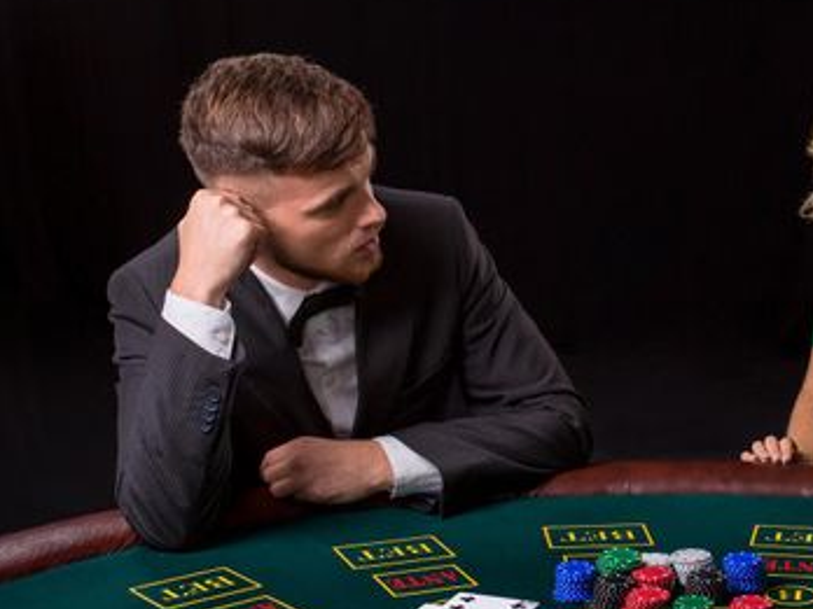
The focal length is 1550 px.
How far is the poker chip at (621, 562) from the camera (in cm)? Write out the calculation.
Edge pixels: (595, 562), (641, 562)
Actual size ≈ 5.5 cm
Size in the image = 641 - 595 = 46 px
Depth = focal length · actual size / size in the image = 1550 · 5.5 / 46 = 185.3 cm
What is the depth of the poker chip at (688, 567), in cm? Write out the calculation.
Edge pixels: (673, 571), (711, 552)
Actual size ≈ 5.0 cm
Size in the image = √((711 - 673)² + (571 - 552)²) = 42 px
Depth = focal length · actual size / size in the image = 1550 · 5.0 / 42 = 184.5 cm
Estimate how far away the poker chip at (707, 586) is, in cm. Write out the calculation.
Edge pixels: (681, 587), (726, 587)
Actual size ≈ 5.2 cm
Size in the image = 726 - 681 = 45 px
Depth = focal length · actual size / size in the image = 1550 · 5.2 / 45 = 179.1 cm
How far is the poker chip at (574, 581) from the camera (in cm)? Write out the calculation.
Edge pixels: (574, 558), (574, 604)
Actual size ≈ 5.4 cm
Size in the image = 604 - 558 = 46 px
Depth = focal length · actual size / size in the image = 1550 · 5.4 / 46 = 182.0 cm
